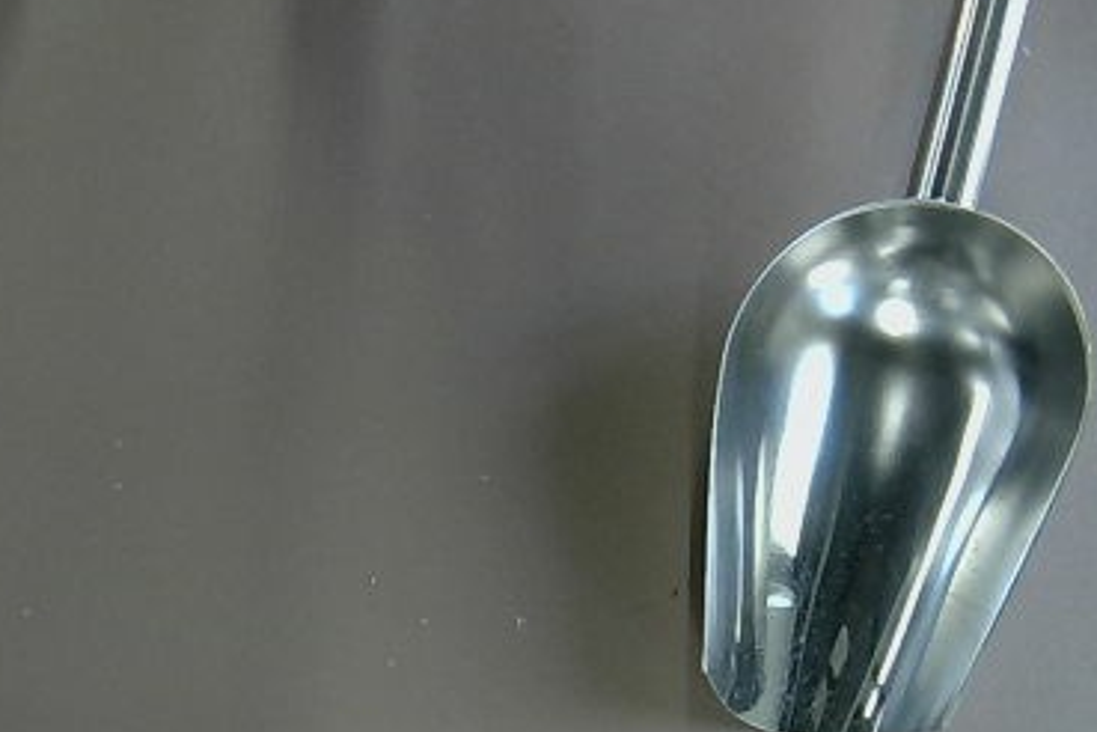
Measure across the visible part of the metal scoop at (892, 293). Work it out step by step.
True size ≈ 8.3 cm
Opposite edges: (762, 277), (1083, 317)
Apparent size = √((1083 - 762)² + (317 - 277)²) = 323 px
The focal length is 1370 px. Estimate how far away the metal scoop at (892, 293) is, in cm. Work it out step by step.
Depth = focal length × true size / apparent size = 1370 × 8.3 / 323 = 35.2 cm
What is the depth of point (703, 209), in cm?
40.2
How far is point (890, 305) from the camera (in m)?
0.373
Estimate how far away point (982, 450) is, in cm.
36.8
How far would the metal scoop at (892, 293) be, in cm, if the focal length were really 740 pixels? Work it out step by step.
Depth = focal length × true size / apparent size = 740 × 8.3 / 323 = 19.0 cm
